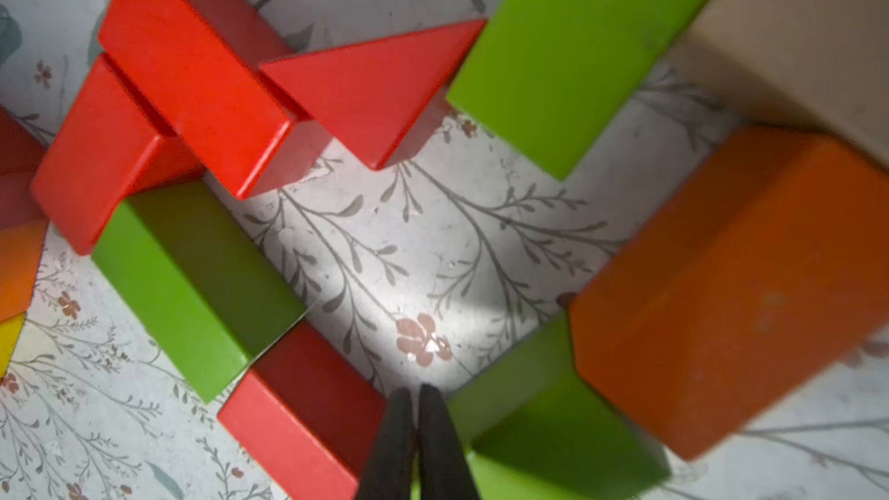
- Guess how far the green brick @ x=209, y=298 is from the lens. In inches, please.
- 4.5 in
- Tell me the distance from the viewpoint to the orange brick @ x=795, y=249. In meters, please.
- 0.065 m
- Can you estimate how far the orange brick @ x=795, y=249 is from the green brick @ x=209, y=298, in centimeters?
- 14.0 cm
